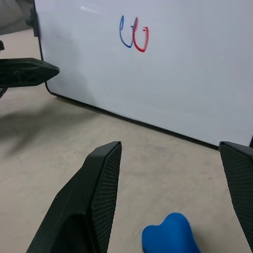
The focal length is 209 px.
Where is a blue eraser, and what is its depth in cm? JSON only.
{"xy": [169, 234], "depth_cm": 13.9}
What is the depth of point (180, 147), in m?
0.232
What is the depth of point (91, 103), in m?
0.288
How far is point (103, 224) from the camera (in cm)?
6.8
